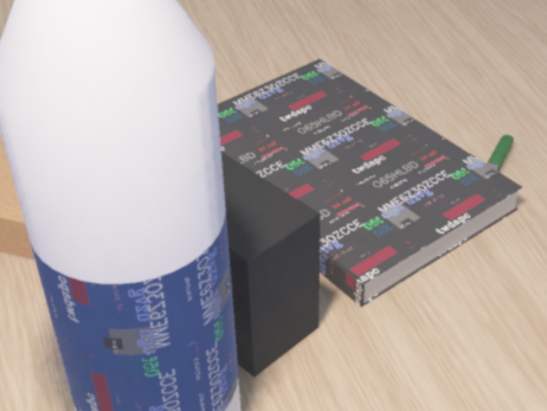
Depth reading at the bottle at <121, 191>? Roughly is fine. 357 mm
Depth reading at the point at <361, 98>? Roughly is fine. 727 mm
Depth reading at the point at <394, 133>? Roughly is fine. 692 mm
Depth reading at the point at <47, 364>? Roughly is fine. 557 mm
